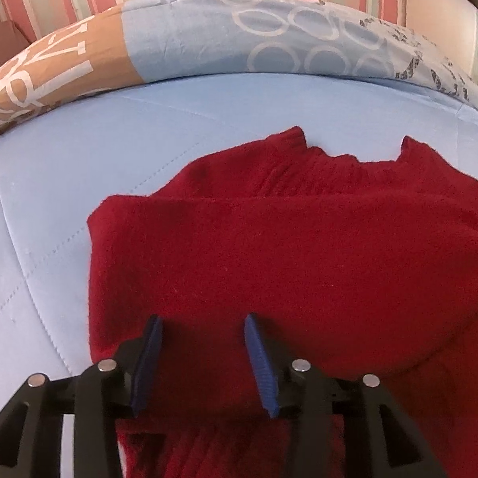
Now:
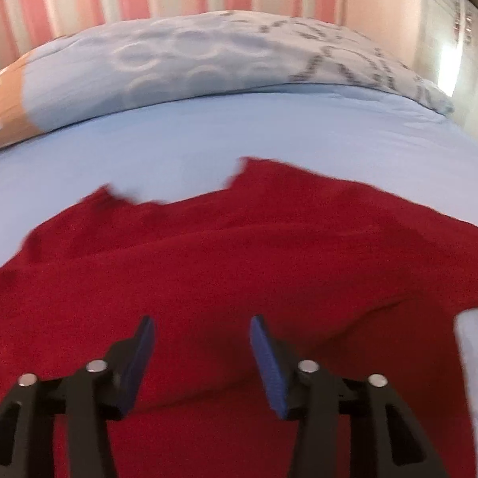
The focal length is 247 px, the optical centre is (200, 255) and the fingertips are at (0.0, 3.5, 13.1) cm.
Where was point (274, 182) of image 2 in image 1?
[434, 164]
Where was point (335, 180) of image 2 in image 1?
[464, 174]
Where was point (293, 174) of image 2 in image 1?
[441, 161]
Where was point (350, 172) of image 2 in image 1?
[468, 170]
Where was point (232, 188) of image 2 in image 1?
[407, 161]
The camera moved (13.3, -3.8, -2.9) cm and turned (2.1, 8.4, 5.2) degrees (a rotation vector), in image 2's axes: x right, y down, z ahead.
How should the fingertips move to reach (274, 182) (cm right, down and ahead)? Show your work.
In image 1: (434, 164)
Lens distortion: too large to triangulate
Estimated depth ~ 21.3 cm
Right of the camera ~ 6.8 cm
Down from the camera ~ -6.7 cm
Offset = (right, down, depth) - fingertips = (6.8, -6.7, 21.3) - (0.0, 3.5, 13.1) = (6.8, -10.2, 8.2) cm
Between the fingers? no
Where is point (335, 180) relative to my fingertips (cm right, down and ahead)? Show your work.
In image 1: (464, 174)
Lens distortion: too large to triangulate
Estimated depth ~ 22.2 cm
Right of the camera ~ 14.2 cm
Down from the camera ~ -7.8 cm
Offset = (right, down, depth) - fingertips = (14.2, -7.8, 22.2) - (0.0, 3.5, 13.1) = (14.2, -11.3, 9.1) cm
Between the fingers? no
